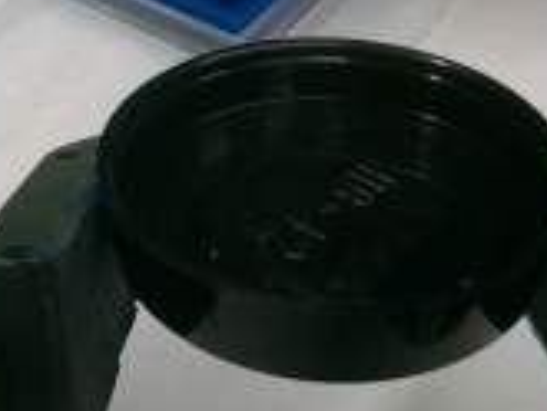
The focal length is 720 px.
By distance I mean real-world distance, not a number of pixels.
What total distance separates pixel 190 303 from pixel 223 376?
3.10 inches

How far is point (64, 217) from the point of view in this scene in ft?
0.275

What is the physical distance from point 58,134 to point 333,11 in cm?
9.3

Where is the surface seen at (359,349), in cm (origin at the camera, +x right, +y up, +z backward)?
(1.0, -1.6, -7.9)

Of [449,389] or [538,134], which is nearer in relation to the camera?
[538,134]

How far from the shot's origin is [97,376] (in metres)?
0.087

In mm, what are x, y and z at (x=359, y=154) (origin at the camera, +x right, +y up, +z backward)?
(14, 8, -117)

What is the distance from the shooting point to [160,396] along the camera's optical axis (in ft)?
0.510

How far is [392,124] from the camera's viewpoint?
0.389 feet

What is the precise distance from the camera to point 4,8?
240mm

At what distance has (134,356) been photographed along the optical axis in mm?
161

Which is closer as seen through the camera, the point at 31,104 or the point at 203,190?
the point at 203,190

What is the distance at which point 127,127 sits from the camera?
0.338 feet

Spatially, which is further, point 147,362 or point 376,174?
point 147,362

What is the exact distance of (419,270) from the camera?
98 millimetres

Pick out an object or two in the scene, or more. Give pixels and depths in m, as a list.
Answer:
- black round lid [333, 193]: 0.109 m

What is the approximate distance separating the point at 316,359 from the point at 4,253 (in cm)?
3.6

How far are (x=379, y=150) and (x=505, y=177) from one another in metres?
0.021
